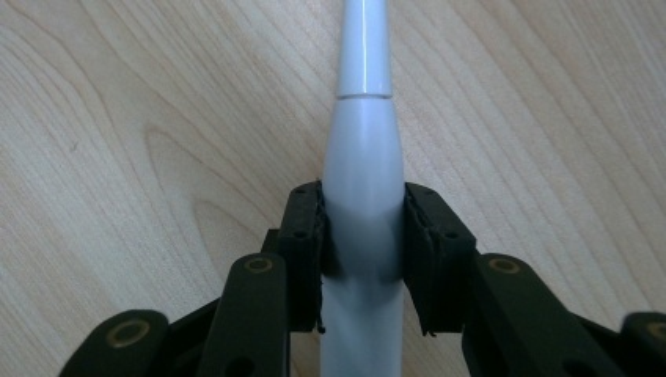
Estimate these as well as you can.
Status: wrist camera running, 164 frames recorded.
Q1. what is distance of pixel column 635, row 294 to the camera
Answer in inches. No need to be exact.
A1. It's 5 inches away.

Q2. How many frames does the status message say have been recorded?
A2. The status message says 164 frames have been recorded.

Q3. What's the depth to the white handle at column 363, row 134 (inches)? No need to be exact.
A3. 3 inches from the camera.

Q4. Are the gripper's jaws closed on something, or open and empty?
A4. The jaws are closed around a white object.

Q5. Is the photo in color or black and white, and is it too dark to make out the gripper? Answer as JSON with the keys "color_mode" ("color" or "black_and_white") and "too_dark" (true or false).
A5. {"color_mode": "color", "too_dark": false}

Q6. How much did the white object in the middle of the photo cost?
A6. The photo can't show what it cost, so I can't tell.

